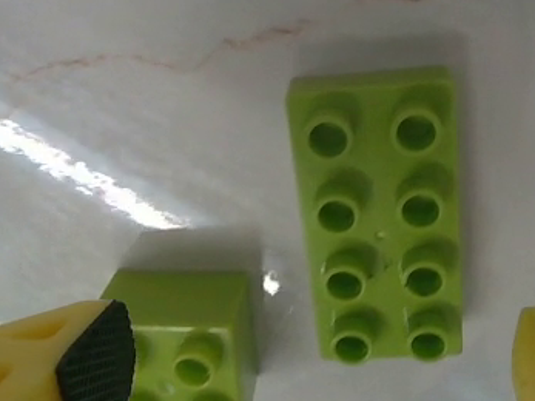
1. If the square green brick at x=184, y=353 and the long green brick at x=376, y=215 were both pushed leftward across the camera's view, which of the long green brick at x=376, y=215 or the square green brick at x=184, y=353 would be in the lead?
The square green brick
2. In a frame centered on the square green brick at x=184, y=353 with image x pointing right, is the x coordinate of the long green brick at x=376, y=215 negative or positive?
Positive
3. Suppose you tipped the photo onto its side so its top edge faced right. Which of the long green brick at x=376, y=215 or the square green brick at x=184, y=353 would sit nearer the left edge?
The square green brick
